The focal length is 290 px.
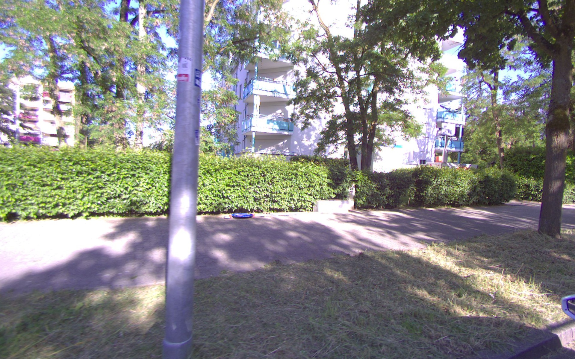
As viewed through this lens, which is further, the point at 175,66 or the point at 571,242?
the point at 571,242

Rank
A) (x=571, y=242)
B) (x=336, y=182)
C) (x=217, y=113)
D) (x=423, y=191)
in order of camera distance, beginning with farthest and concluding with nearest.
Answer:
(x=217, y=113) → (x=423, y=191) → (x=336, y=182) → (x=571, y=242)

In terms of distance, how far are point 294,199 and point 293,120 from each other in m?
12.3

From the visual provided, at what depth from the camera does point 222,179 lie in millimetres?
7457

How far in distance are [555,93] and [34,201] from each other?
1095cm

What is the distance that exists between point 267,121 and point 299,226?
17.8 meters

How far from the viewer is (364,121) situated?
16.1 metres

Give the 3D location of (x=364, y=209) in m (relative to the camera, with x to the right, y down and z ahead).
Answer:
(2.49, 0.87, 9.76)

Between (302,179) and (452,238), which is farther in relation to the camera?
(302,179)

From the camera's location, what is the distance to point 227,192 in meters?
7.58

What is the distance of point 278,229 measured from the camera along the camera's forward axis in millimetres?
6283

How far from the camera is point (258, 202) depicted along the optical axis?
8221 millimetres

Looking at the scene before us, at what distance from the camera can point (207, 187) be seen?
25.7ft

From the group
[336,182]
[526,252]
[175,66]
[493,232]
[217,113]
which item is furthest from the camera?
[217,113]

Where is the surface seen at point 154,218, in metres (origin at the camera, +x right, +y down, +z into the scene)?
(-3.05, 0.80, 6.68)

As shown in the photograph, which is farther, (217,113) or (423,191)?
(217,113)

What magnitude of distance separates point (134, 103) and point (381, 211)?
10.2m

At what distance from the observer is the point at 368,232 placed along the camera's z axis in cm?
654

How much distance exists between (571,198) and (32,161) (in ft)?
83.5

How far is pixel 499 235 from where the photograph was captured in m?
6.41

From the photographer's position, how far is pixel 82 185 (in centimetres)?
611

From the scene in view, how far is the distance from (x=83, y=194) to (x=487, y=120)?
19864mm

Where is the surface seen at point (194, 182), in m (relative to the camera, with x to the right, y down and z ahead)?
(-0.64, 0.01, 1.98)
